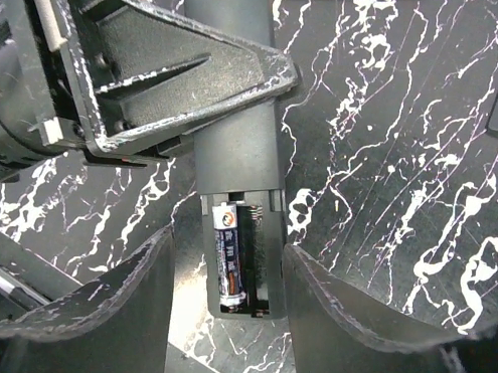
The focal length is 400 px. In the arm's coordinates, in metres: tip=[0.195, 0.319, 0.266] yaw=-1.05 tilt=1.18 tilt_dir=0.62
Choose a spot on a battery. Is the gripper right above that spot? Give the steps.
Battery: pixel (224, 214)
Spot straight below the gripper: (234, 263)
Offset right in the picture ~ -0.002 m
Offset up in the picture ~ 0.018 m
Picture right, in the arm's axes = (cos(yaw), sin(yaw)) = (cos(-1.05), sin(-1.05)) = (0.498, -0.867)
Picture up, in the arm's axes = (-sin(yaw), cos(yaw)) = (0.867, 0.498)
Move = offset right * picture right + offset up * picture up = -0.002 * (0.498, -0.867) + 0.018 * (0.867, 0.498) = (0.015, 0.011) m
New position = tip + move = (0.195, 0.319) + (0.015, 0.011) = (0.210, 0.330) m
Distance to move = sqrt(0.015**2 + 0.011**2) = 0.019 m
Lined up (within 0.02 m)? 0.019 < 0.02, so yes
